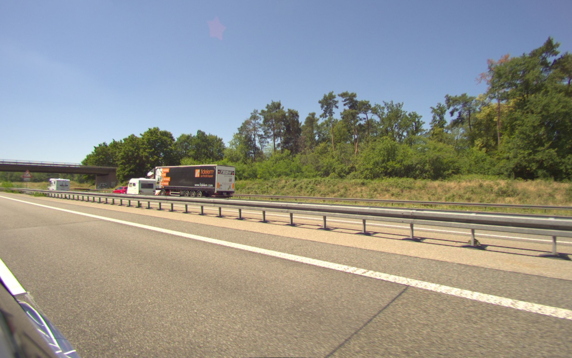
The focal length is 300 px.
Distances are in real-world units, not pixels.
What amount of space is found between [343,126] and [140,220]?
6070 cm

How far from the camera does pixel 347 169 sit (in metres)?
53.9

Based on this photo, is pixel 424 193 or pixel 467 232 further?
pixel 424 193

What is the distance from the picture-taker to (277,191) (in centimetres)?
4330

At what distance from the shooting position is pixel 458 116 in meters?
56.1

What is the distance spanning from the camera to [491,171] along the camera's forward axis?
133 ft

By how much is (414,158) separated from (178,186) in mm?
35068

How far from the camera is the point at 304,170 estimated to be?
172ft

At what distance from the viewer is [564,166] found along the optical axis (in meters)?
33.7

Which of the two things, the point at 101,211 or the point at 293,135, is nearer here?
the point at 101,211

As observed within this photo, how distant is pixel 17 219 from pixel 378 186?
34.2 meters

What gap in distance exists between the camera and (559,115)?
35965mm

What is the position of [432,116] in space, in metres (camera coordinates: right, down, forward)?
(38.50, -15.28, 75.76)

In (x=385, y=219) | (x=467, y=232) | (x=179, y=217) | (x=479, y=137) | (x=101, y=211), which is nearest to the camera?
(x=385, y=219)

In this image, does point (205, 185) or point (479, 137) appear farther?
point (479, 137)

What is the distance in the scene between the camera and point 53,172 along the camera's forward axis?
79.6 m

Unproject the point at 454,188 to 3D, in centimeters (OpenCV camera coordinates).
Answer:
(1899, 107, 3269)

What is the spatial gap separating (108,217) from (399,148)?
166 ft

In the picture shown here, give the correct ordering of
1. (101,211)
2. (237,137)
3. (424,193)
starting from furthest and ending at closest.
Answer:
(237,137) > (424,193) > (101,211)

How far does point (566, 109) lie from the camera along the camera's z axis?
3280 cm

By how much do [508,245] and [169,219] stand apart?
10.8 meters

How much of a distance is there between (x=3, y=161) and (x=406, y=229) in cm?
9447

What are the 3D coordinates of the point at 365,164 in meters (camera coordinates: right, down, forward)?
(13.80, -2.10, 49.11)
